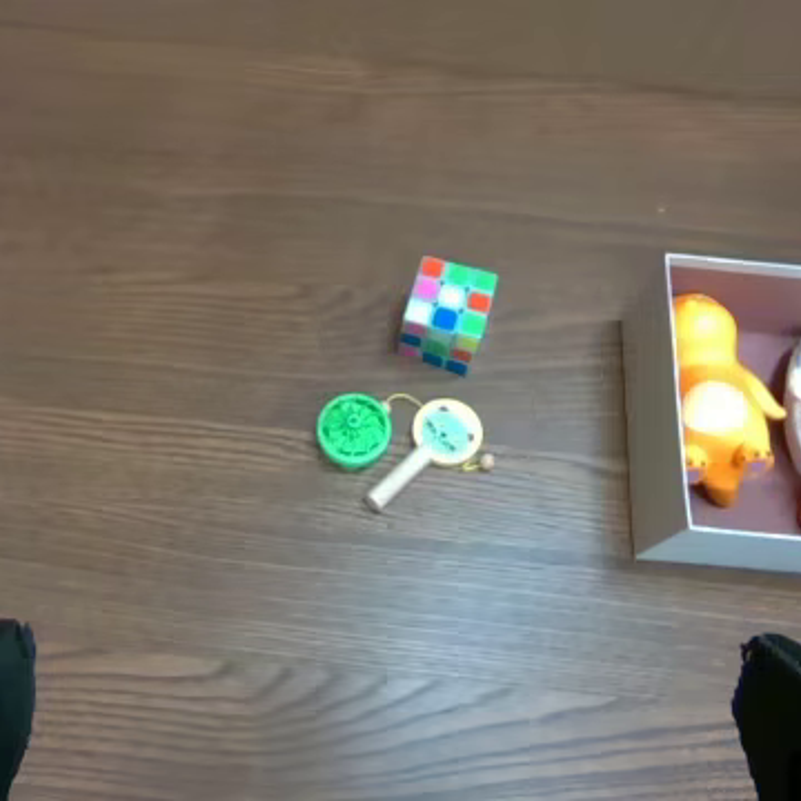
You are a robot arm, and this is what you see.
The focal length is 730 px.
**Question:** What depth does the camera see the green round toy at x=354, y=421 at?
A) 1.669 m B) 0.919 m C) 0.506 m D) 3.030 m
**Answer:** C

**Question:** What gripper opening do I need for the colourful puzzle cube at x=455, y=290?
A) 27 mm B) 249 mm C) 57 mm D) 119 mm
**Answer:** C

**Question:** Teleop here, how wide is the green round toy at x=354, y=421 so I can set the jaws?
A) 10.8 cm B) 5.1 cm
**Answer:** B

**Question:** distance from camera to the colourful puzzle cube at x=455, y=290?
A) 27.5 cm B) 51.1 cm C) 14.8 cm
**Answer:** B

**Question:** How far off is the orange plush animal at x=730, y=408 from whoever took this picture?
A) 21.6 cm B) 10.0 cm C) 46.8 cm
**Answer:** C

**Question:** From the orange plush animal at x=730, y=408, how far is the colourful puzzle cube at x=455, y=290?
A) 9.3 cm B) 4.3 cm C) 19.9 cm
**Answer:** C

